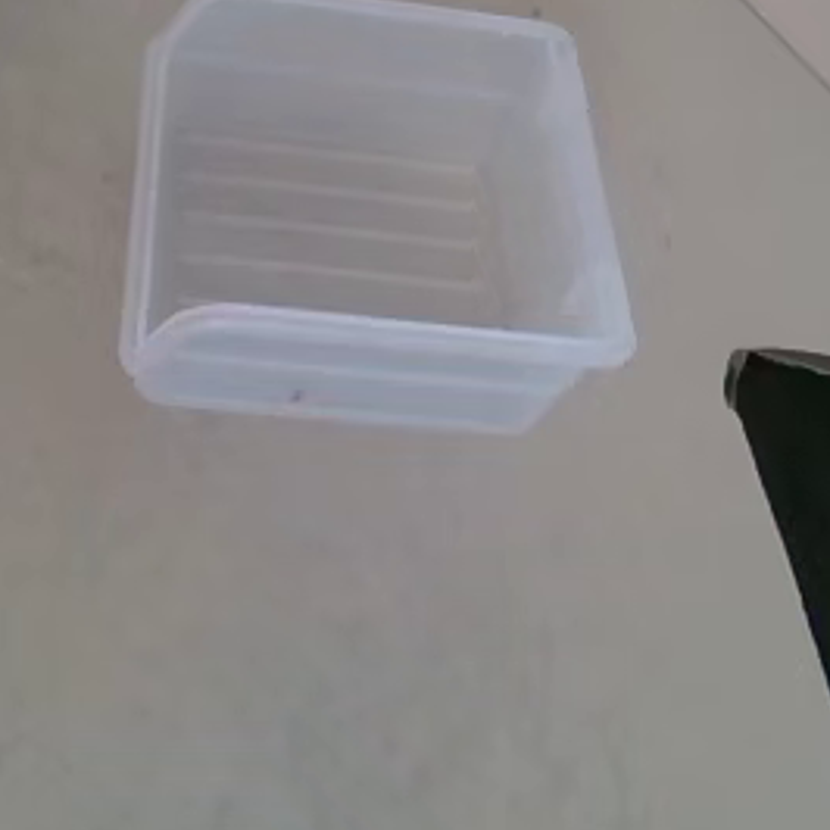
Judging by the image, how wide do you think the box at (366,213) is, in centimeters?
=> 11.6 centimeters.
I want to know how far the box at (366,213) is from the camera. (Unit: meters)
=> 0.319 meters.
